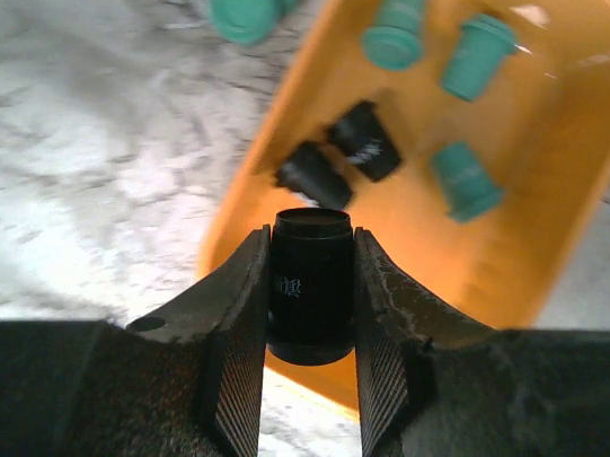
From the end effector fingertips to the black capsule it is 0.026 metres.
